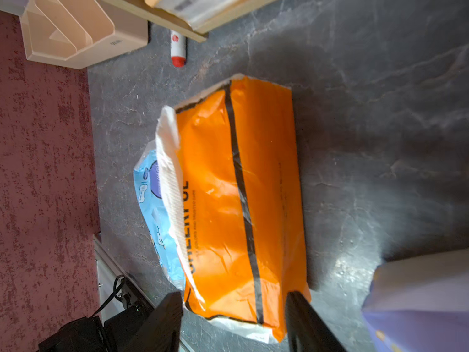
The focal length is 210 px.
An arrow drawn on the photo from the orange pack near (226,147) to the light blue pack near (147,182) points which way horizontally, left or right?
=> left
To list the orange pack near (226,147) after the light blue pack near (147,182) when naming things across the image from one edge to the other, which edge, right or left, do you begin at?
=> left
